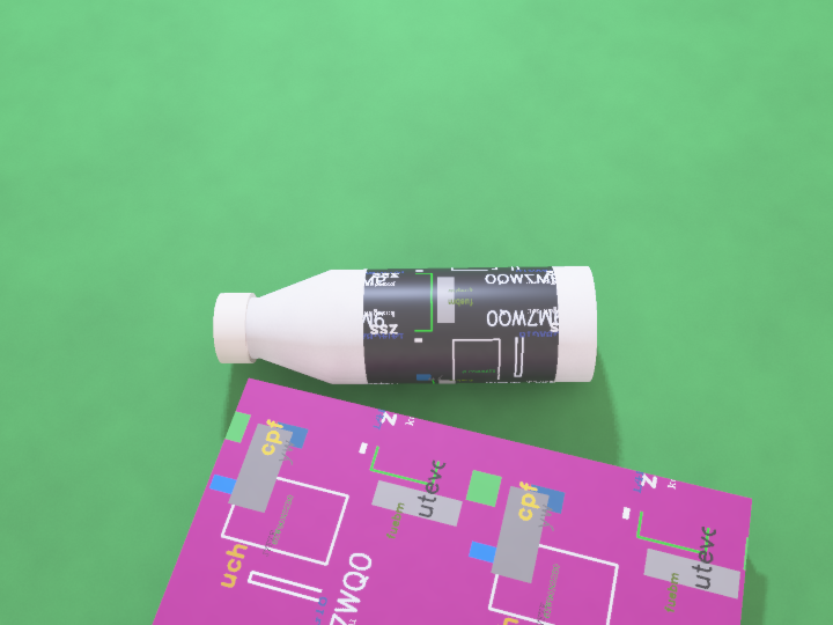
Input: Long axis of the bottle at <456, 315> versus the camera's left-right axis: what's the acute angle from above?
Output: 0°
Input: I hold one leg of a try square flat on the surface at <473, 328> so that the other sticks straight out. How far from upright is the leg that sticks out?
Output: 30°
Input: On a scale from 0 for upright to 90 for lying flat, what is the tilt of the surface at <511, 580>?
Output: 90°
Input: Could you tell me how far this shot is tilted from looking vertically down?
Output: 29°
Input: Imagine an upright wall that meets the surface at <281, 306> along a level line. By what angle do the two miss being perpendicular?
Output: 21°
